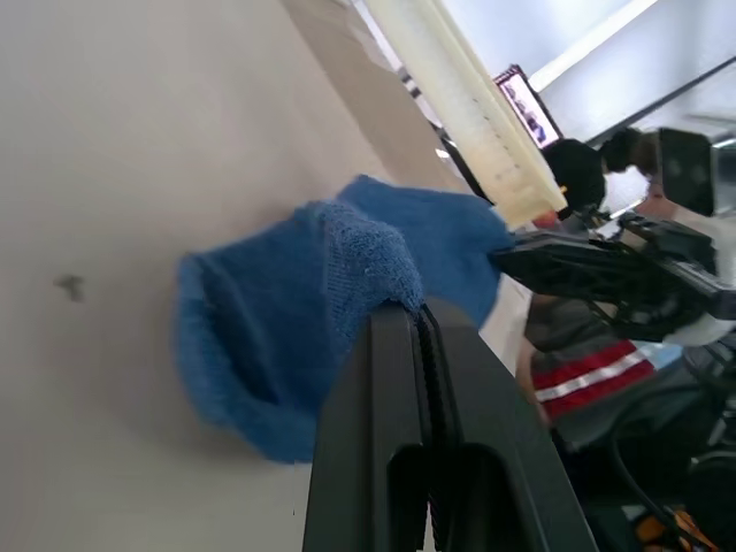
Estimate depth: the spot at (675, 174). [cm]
22.4 cm
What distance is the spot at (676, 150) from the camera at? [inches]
8.7 in
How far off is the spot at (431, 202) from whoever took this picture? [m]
0.202 m
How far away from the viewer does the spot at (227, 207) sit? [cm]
18.7 cm
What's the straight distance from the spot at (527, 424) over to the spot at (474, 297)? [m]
0.143 m
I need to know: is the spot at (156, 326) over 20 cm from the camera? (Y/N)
N
